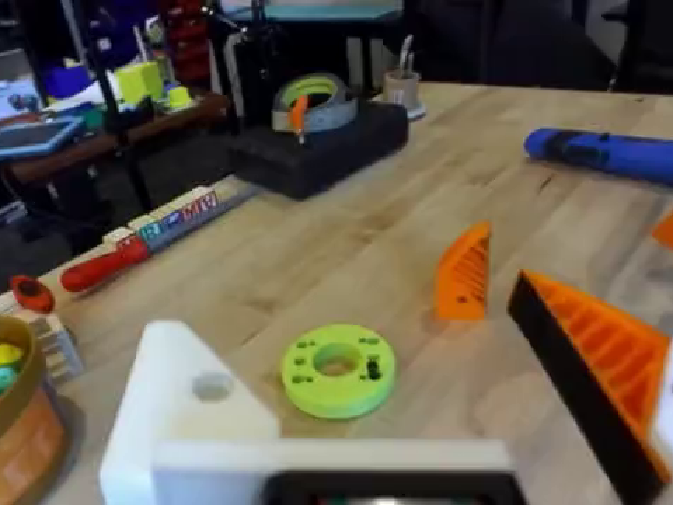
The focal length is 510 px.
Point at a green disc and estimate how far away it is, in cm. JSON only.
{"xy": [340, 368], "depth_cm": 41.9}
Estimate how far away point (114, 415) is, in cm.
42.3
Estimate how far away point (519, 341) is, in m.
0.414
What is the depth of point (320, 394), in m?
0.379
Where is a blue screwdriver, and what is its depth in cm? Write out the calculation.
Position in the image: (619, 152)
Edge pixels: (615, 176), (619, 135)
Apparent span = sqrt((619 - 615)^2 + (176 - 135)^2) = 41 px
Physical span: about 4.6 cm
Distance from the camera = focal length * physical span / apparent span = 510 * 4.6 / 41 = 57.2 cm
